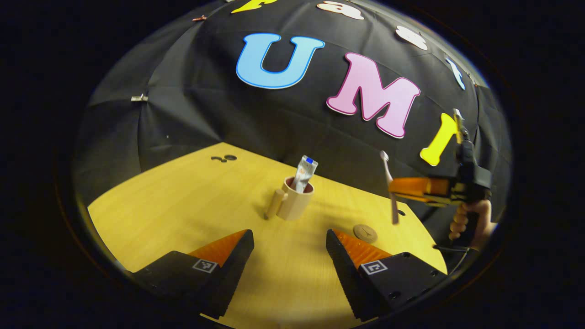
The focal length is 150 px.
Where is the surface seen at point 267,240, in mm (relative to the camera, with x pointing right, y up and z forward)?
(-53, -169, 269)

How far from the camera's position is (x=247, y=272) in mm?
182

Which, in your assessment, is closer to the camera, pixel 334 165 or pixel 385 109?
pixel 385 109

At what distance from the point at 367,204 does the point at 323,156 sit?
0.297 metres

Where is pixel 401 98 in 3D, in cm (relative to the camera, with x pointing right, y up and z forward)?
(41.9, 31.0, 38.1)

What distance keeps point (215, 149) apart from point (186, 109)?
0.277 meters

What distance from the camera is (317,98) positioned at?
0.470 metres

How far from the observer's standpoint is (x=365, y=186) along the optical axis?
24.92 inches

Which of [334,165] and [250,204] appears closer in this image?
[250,204]

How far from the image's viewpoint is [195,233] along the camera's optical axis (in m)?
0.214

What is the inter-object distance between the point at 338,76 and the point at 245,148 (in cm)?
53.5

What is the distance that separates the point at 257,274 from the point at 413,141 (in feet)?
2.376

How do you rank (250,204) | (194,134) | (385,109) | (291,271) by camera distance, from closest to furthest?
(291,271) < (250,204) < (385,109) < (194,134)

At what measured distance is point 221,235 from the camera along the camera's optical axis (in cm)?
24.1

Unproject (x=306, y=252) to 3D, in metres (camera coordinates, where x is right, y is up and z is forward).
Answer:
(0.029, -0.202, 0.262)

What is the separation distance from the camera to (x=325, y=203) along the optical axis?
18.48 inches

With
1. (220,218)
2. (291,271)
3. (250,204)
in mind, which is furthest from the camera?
(250,204)

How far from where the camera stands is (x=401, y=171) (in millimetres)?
550

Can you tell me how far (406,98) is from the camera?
1.230 ft

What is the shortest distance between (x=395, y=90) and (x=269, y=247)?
2.255 ft

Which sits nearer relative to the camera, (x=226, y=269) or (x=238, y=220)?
(x=226, y=269)

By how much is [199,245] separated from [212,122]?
0.604 meters

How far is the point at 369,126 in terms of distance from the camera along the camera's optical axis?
19.02 inches
